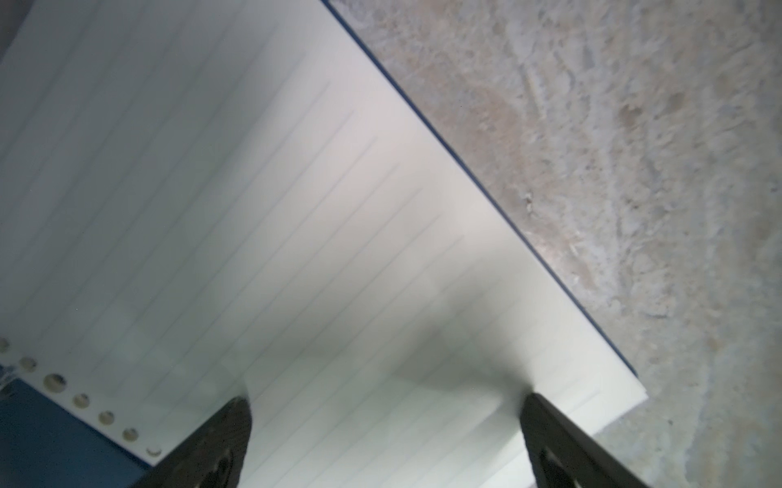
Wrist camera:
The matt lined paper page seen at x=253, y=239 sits 6.9 cm from the gripper's fingertips.
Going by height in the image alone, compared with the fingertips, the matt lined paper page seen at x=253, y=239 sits higher.
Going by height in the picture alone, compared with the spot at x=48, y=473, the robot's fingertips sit higher.
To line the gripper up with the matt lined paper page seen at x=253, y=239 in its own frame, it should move 4.4 cm left and 4.9 cm up.
